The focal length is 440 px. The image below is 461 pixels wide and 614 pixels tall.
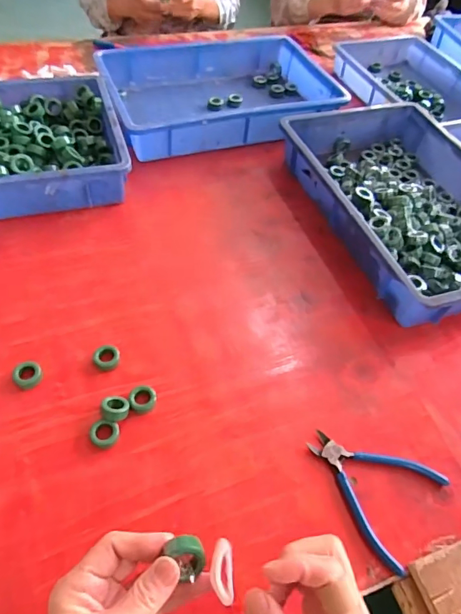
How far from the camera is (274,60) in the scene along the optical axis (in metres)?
1.00

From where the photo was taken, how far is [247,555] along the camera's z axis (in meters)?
0.43

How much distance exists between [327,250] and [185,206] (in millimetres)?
240

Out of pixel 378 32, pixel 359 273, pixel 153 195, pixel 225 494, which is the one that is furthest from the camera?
pixel 378 32

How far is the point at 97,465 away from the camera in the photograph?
46.4 centimetres

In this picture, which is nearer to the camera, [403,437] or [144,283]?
[403,437]

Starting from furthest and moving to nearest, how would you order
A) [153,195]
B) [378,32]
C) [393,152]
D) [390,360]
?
[378,32], [393,152], [153,195], [390,360]

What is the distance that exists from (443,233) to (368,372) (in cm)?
25.8

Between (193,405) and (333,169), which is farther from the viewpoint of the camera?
(333,169)

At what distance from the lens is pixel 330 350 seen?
581 millimetres

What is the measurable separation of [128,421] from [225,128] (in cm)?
54.6

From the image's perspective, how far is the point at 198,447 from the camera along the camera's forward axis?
48.8 cm

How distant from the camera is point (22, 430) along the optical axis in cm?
47.8

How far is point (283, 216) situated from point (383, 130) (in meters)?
0.31

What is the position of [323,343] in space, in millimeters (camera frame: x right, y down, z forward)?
(122, 48, 586)

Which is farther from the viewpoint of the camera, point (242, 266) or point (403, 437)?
point (242, 266)

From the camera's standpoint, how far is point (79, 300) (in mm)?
593

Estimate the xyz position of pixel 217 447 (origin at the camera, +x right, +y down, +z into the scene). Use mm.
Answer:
(-14, 154, 490)

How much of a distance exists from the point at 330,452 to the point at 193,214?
419mm

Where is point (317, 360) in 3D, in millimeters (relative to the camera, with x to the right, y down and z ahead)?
(112, 69, 571)

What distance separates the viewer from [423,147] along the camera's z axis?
837mm

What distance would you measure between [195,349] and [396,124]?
2.031 ft

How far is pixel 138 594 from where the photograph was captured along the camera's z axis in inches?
11.27
